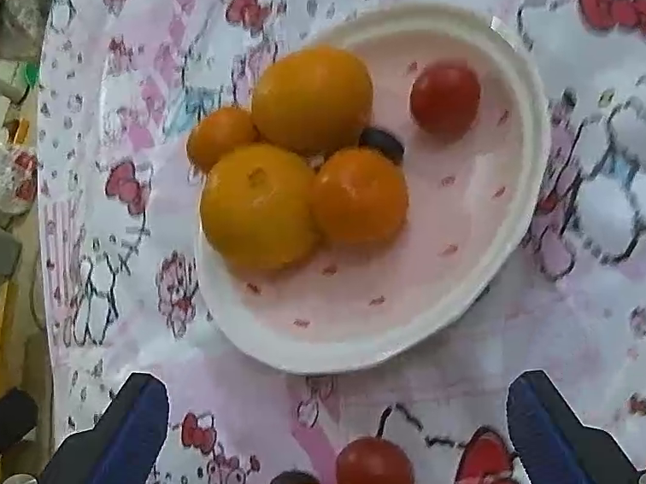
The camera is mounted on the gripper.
* **the red tomato at x=445, y=95 real width:** 3.1cm
* **the small orange at x=360, y=199 width estimate:** 4.3cm
* **range the plate at x=346, y=311 to the small orange at x=360, y=199:** 5.3cm
